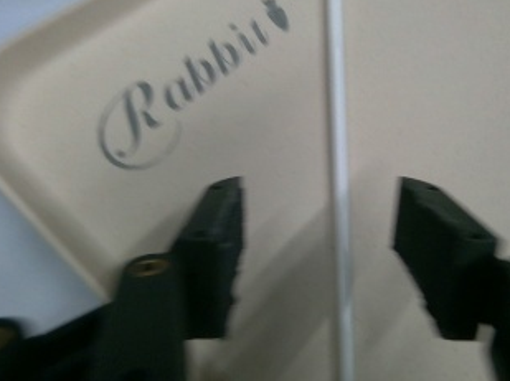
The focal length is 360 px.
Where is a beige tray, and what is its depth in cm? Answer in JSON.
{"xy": [104, 129], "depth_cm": 13.1}
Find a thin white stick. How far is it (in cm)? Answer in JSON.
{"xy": [335, 37], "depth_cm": 16.1}
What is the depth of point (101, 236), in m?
0.116
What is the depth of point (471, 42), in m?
0.170
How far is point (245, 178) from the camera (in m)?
0.130
